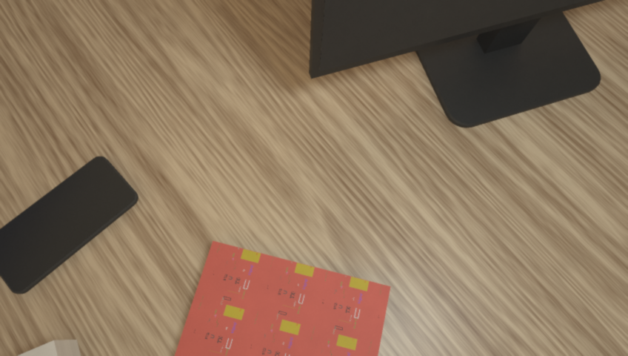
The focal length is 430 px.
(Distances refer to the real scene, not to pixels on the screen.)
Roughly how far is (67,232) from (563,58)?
2.126 feet

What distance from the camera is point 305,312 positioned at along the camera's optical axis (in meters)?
0.452

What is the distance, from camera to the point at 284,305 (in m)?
0.454

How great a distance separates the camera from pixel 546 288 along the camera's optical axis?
1.585 ft

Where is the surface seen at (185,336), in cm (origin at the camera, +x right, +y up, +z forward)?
(-13.1, -16.1, 44.1)

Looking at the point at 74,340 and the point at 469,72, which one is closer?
the point at 74,340

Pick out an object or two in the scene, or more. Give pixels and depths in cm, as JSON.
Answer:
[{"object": "phone", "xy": [62, 223], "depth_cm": 48.2}]

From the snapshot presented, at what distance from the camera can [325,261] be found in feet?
1.592

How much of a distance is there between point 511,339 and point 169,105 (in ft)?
1.570

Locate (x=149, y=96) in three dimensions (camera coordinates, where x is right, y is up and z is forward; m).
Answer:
(-0.208, 0.103, 0.548)

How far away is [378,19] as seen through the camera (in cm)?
41.3

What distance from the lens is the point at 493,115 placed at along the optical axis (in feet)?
1.781

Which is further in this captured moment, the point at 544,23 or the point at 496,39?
the point at 544,23

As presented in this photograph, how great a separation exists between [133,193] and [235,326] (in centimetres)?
19.1

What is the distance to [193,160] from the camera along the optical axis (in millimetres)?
521

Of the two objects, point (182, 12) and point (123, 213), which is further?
point (182, 12)

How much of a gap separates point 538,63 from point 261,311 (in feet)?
1.542

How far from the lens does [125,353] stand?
447 mm
